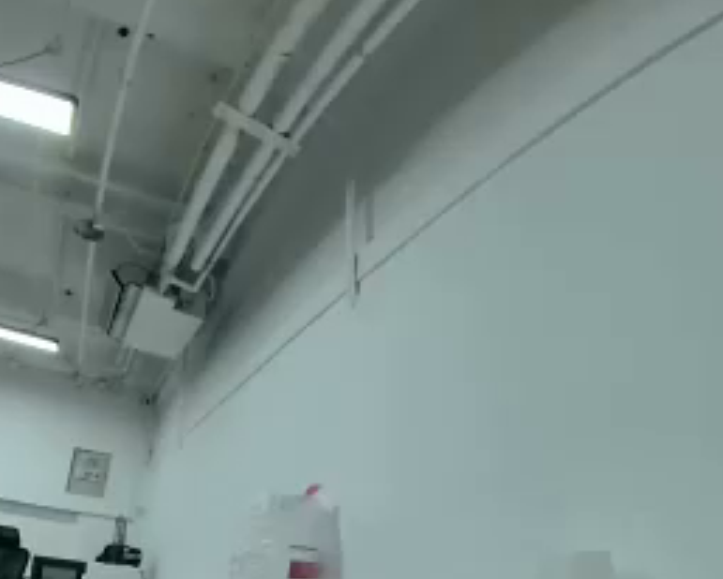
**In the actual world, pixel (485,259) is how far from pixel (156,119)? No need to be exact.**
Somewhere around 2.5 m.

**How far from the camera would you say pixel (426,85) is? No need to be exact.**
Its depth is about 1.9 m.

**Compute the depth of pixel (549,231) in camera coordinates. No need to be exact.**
1.0 m.

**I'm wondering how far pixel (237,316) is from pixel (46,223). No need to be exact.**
Looks like 1.8 m.

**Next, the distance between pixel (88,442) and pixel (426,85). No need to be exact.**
It's about 4.9 m.

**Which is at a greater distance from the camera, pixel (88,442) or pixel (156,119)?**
That's pixel (88,442).

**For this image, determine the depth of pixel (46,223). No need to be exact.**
Its depth is about 3.1 m.

